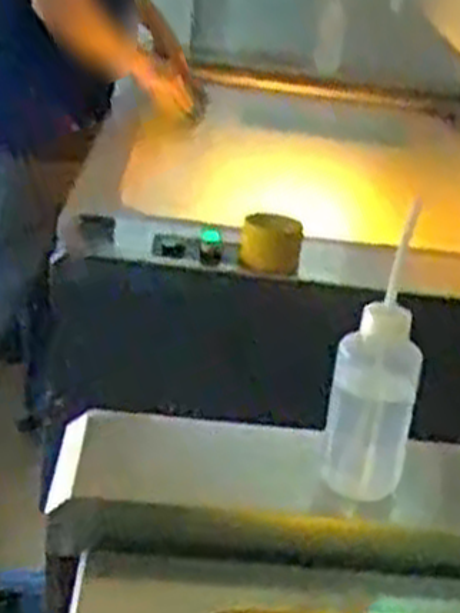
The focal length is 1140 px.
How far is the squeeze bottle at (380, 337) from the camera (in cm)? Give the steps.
Endpoints: (414, 199), (365, 503)
True span ≈ 28.2 cm
Span in pixels = sqrt((414 - 365)^2 + (503 - 199)^2) = 308 px
Distance from the camera = focal length * true span / span in pixels = 1140 * 28.2 / 308 = 104.4 cm
